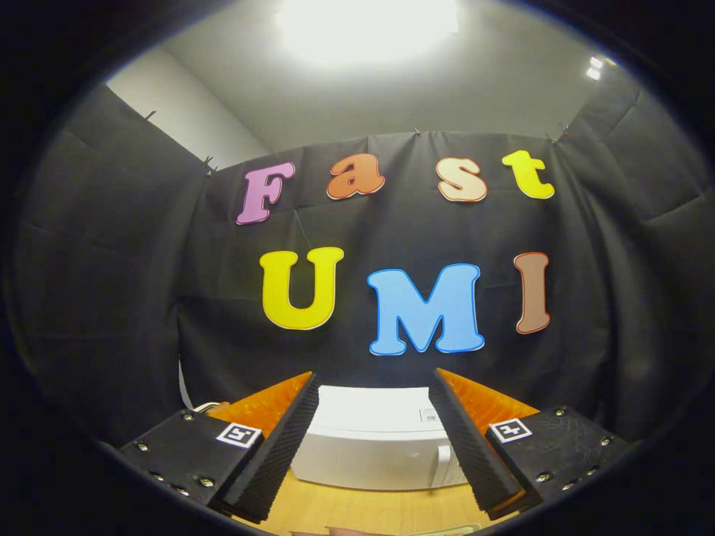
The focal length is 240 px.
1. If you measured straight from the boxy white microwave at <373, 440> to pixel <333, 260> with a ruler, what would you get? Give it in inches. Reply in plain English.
The boxy white microwave at <373, 440> and pixel <333, 260> are 23.5 inches apart.
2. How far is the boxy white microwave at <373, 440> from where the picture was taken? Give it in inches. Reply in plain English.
The boxy white microwave at <373, 440> lies at roughly 12.5 inches from the camera.
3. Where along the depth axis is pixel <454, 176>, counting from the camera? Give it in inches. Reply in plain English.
The range from the camera to pixel <454, 176> is 30.6 inches.
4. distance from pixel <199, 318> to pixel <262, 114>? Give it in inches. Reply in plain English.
The distance from pixel <199, 318> to pixel <262, 114> is 80.1 inches.
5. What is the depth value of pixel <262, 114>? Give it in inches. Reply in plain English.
From the viewpoint of this photo, pixel <262, 114> is 65.4 inches away.
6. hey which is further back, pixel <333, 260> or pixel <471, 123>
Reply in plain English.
Between pixel <333, 260> and pixel <471, 123>, the greater distance from the camera belongs to pixel <471, 123>.
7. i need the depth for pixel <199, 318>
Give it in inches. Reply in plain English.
Seen from the camera, pixel <199, 318> lies at a depth of 31.8 inches.
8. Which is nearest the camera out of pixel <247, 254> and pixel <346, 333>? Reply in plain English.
Comparing pixel <247, 254> with pixel <346, 333>, the nearer to the camera is pixel <346, 333>.
